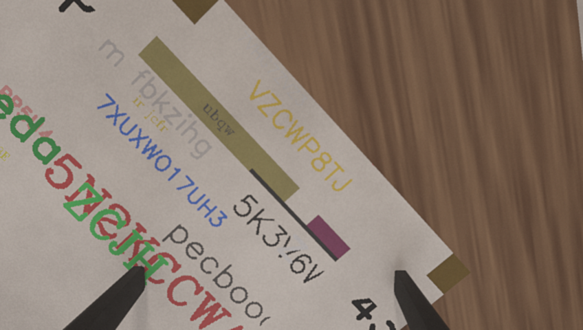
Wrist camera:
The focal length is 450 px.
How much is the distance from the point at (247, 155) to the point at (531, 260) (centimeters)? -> 10.5 cm
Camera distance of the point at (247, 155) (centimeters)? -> 15.3 cm
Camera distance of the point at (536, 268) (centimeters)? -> 15.8 cm
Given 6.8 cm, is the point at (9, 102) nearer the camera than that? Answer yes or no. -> no
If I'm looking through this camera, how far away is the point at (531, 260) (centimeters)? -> 15.7 cm
